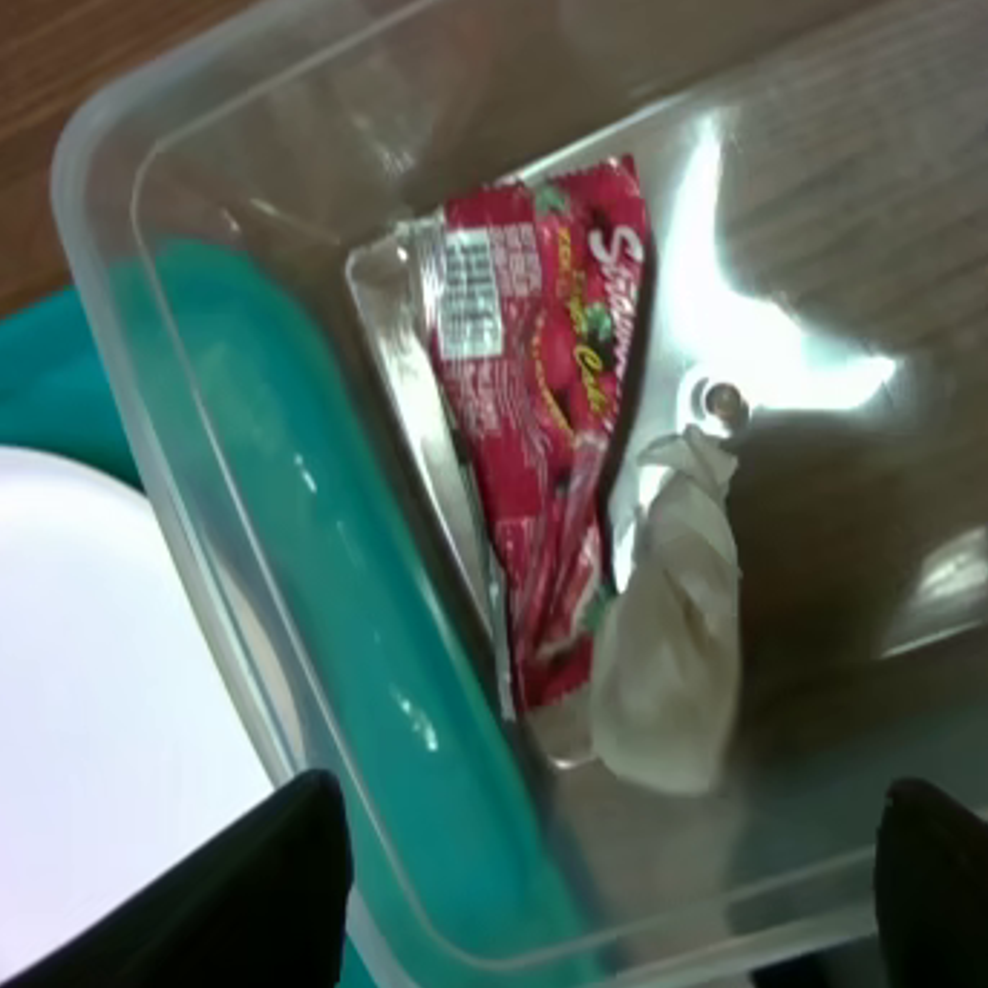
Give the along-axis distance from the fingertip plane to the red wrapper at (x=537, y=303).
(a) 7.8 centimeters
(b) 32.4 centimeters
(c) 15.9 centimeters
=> c
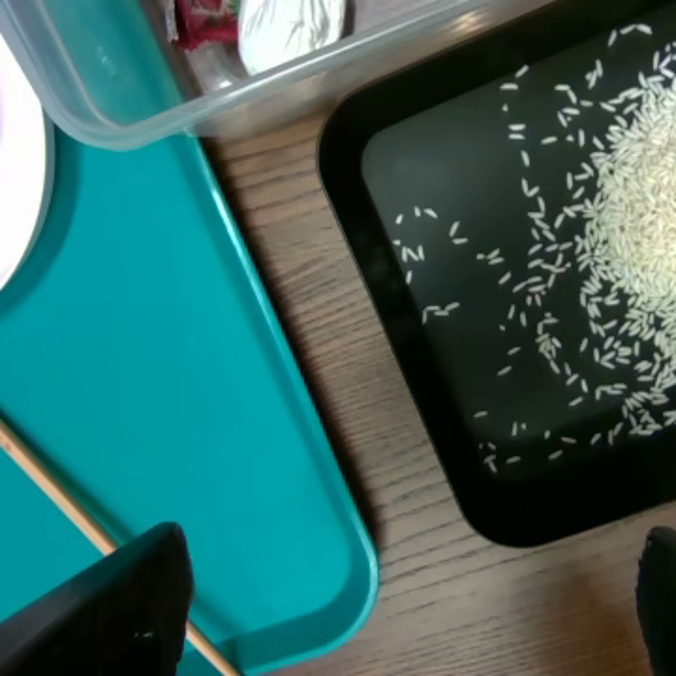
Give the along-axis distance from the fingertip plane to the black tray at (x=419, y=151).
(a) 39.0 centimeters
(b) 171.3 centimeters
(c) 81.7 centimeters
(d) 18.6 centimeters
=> d
